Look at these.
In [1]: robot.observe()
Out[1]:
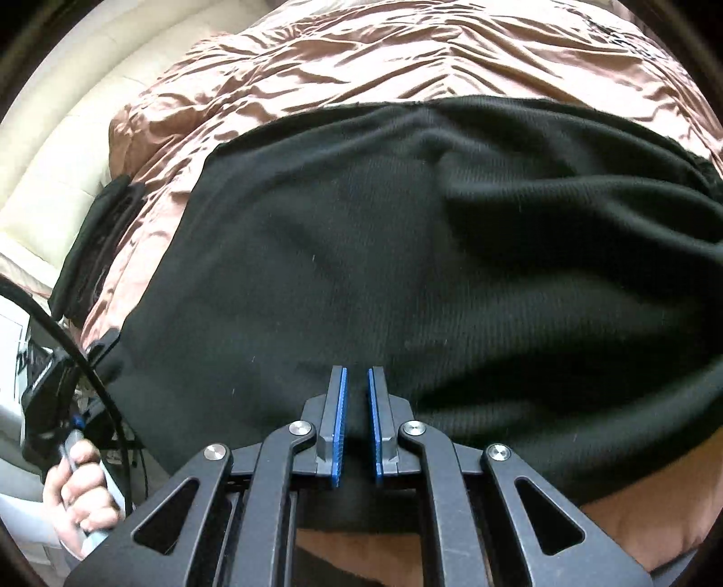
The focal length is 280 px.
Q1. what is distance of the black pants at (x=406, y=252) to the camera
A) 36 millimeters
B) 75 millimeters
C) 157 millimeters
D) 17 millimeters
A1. C

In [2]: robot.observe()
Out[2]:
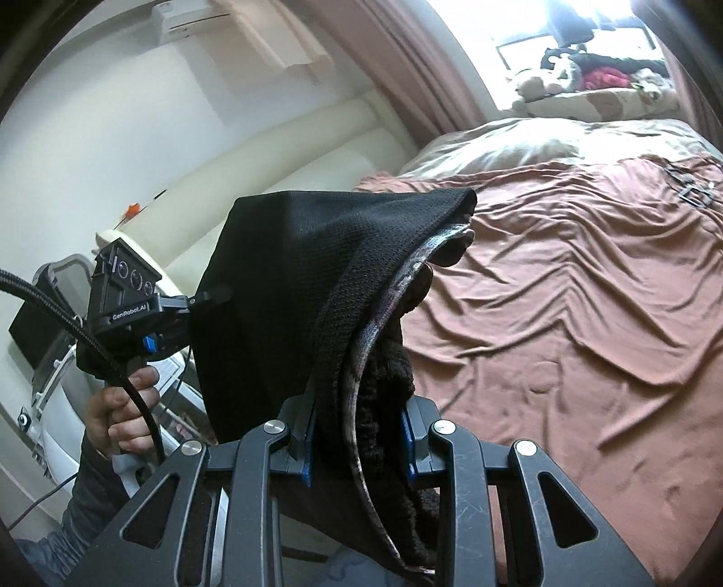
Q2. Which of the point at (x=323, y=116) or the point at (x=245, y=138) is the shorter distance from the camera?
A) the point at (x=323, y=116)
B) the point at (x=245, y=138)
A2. B

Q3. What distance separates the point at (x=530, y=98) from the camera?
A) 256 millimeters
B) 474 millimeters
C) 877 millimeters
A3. C

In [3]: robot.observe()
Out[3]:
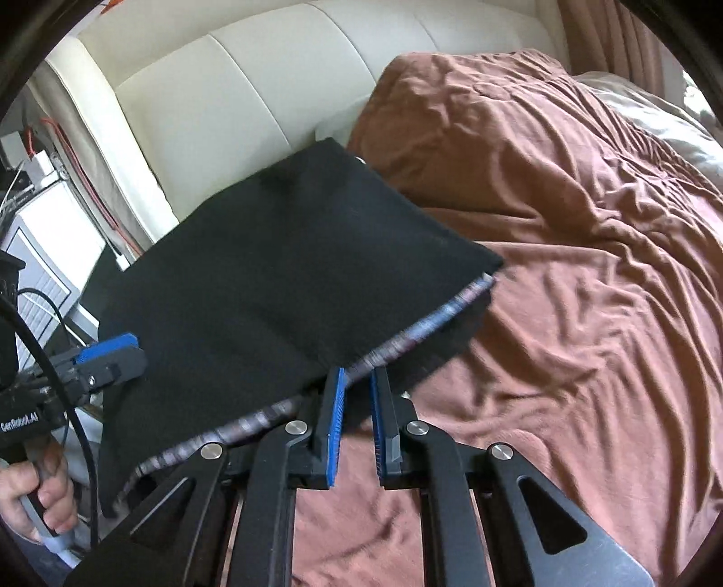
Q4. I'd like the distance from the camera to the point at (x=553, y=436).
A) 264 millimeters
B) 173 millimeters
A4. B

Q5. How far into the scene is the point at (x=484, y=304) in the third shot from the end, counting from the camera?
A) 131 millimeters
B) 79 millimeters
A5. A

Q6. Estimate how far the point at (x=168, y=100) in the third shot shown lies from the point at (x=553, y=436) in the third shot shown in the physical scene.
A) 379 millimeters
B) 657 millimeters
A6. B

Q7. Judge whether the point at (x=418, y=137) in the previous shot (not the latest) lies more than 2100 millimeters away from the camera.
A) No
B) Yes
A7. A

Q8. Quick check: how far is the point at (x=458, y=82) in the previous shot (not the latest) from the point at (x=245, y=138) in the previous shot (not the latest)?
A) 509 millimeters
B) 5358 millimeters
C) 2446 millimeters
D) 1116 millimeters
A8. D

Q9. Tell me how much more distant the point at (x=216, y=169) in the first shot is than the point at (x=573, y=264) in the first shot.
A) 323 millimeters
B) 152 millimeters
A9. B

